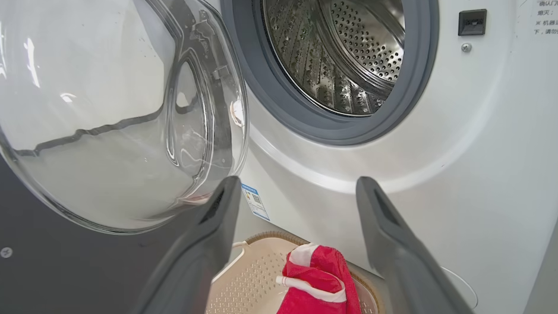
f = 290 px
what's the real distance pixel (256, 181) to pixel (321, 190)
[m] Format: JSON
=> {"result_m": 0.210}
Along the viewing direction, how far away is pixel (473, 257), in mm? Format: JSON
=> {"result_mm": 375}
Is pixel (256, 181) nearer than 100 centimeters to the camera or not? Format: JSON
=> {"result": true}
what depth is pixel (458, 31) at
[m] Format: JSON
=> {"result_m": 0.257}
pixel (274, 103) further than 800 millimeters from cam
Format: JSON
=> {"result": false}
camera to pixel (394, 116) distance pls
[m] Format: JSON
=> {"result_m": 0.357}
